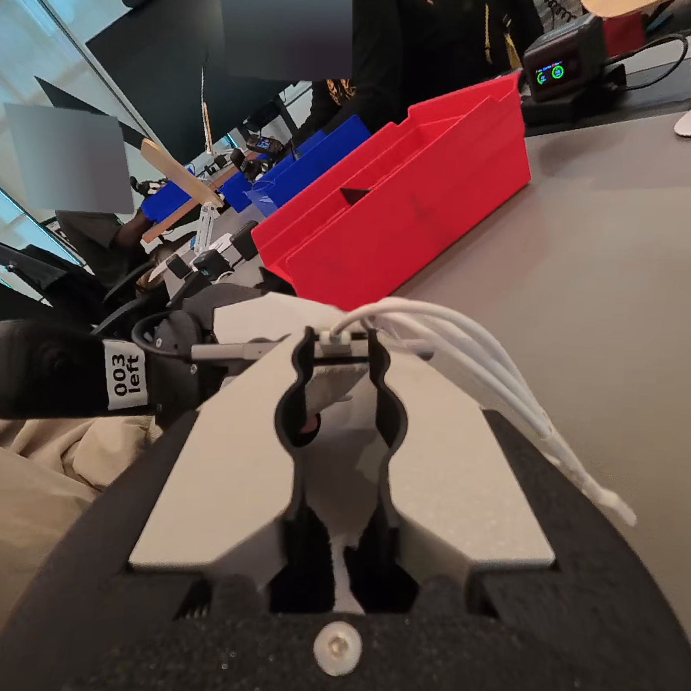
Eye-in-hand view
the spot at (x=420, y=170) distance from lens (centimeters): 38.7
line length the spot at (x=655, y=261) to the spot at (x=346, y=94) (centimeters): 120.3
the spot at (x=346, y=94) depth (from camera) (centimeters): 124.5
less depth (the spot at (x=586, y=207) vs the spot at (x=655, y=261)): spot at (x=655, y=261)
